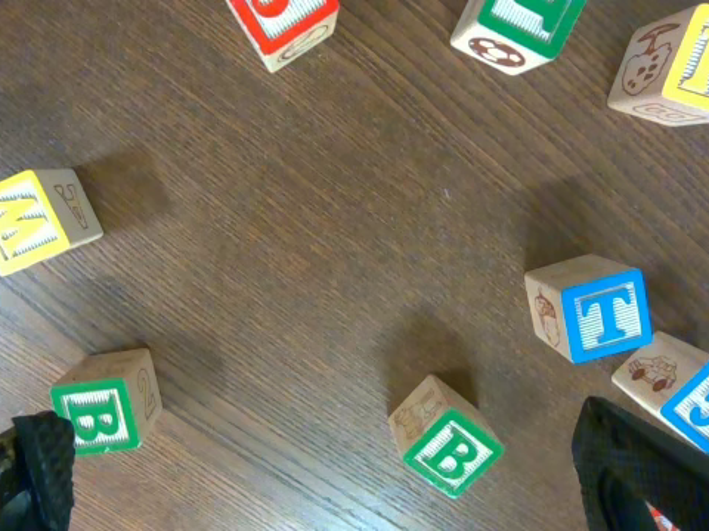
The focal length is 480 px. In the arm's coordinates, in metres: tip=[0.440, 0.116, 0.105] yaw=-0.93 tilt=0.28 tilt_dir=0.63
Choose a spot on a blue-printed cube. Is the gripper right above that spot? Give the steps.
Blue-printed cube: pixel (585, 292)
Going straight down, the gripper lands at: (306, 298)
Error right in the picture ≈ 0.101 m
Error up in the picture ≈ 0.012 m
Picture right, in the arm's axes = (cos(yaw), sin(yaw)) = (cos(-0.93), sin(-0.93)) = (0.598, -0.802)
Picture up, in the arm's axes = (-sin(yaw), cos(yaw)) = (0.802, 0.598)
Move = error right · picture right + error up · picture up = 0.101 · (0.598, -0.802) + 0.012 · (0.802, 0.598) = (0.070, -0.074) m
Target = tip + move = (0.440, 0.116) + (0.070, -0.074) = (0.510, 0.042) m
Distance to move = √(0.070² + (-0.074)²) = 0.102 m
Lined up (within 0.02 m)? 0.102 ≥ 0.02, so no
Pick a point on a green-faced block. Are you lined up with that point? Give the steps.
Green-faced block: pixel (451, 449)
Going straight down, the gripper lands at: (306, 298)
Error right in the picture ≈ 0.057 m
Error up in the picture ≈ -0.052 m
Picture right, in the arm's axes = (cos(yaw), sin(yaw)) = (cos(-0.93), sin(-0.93)) = (0.598, -0.802)
Picture up, in the arm's axes = (-sin(yaw), cos(yaw)) = (0.802, 0.598)
Move = error right · picture right + error up · picture up = 0.057 · (0.598, -0.802) + (-0.052) · (0.802, 0.598) = (-0.008, -0.077) m
Target = tip + move = (0.440, 0.116) + (-0.008, -0.077) = (0.432, 0.039) m
Distance to move = √((-0.008)² + (-0.077)²) = 0.077 m
Lined up (within 0.02 m)? 0.077 ≥ 0.02, so no
